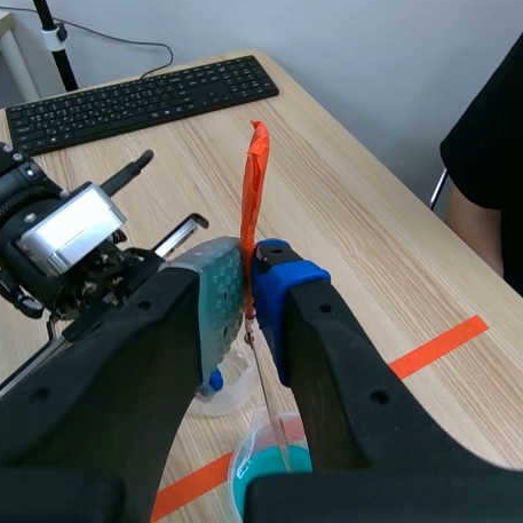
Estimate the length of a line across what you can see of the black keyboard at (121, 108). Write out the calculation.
True size ≈ 41.8 cm
Endpoints: (10, 134), (267, 74)
Apparent size = sqrt((267 - 10)^2 + (134 - 74)^2) = 264 px
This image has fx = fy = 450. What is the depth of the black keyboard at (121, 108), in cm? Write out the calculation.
Distance = focal length * true size / apparent size = 450 * 41.8 / 264 = 71.2 cm
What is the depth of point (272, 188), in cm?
62.5
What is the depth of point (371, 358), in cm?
7.5
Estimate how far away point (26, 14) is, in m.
0.923
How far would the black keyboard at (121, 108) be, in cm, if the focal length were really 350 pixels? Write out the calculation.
Distance = focal length * true size / apparent size = 350 * 41.8 / 264 = 55.4 cm
